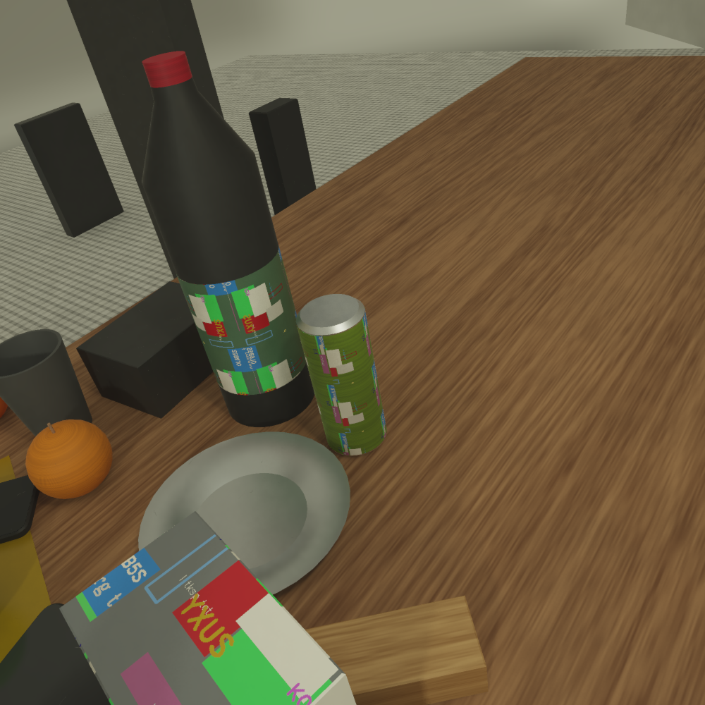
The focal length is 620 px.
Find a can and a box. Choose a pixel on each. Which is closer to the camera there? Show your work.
Can: at (342, 373), depth ≈ 46.9 cm
Box: at (149, 354), depth ≈ 58.6 cm
Comparison: 46.9 < 58.6
Closer: can
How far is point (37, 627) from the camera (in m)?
0.433
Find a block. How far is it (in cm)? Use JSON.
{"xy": [408, 654], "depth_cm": 35.3}
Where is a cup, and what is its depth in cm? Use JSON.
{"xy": [41, 382], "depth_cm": 55.3}
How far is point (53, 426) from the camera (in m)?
0.527
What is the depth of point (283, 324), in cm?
53.0
